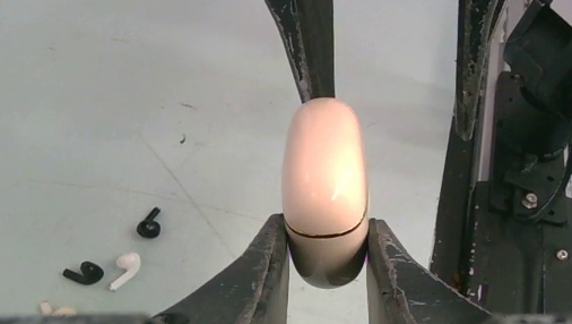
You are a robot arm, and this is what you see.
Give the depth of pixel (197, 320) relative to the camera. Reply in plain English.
The depth at pixel (197, 320) is 7.5 cm.

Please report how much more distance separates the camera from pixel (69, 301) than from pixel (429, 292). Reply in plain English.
The additional distance from the camera to pixel (69, 301), beyond pixel (429, 292), is 29.4 cm.

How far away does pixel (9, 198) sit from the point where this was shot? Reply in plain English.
By my estimate, pixel (9, 198) is 44.2 cm from the camera.

